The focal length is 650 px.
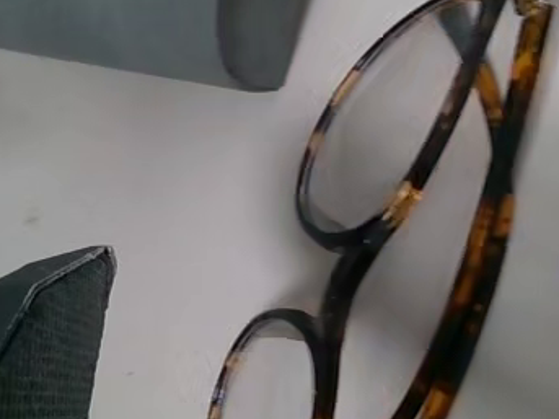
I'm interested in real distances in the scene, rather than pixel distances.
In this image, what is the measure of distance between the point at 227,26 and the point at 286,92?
22 millimetres

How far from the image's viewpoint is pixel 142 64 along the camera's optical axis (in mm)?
154

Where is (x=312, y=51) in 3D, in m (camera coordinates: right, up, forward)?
(0.007, 0.036, 0.147)

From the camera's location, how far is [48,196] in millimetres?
182

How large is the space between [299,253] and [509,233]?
0.044 meters

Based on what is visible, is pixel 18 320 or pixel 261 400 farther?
pixel 261 400

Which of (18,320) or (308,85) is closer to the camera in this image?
(18,320)

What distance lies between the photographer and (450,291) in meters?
0.118

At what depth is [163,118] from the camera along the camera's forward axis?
6.50 inches

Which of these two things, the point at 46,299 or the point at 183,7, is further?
the point at 183,7

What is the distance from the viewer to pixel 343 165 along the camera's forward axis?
0.137 meters

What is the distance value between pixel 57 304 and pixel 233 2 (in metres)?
0.078

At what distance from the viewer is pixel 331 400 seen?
0.391ft

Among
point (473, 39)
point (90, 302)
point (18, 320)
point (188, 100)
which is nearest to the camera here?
point (18, 320)

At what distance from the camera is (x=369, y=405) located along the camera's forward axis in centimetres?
12.3

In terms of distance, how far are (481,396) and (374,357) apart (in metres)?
0.021

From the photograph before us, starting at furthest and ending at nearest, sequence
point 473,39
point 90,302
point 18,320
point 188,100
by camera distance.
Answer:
point 188,100 > point 473,39 > point 90,302 > point 18,320

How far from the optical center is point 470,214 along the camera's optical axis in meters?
0.121

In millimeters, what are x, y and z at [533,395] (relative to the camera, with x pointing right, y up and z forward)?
(43, -31, 108)

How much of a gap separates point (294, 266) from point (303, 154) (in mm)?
25

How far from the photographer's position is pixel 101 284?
0.095 metres

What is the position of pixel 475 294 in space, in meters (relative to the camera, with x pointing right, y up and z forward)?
(0.035, -0.015, 0.115)
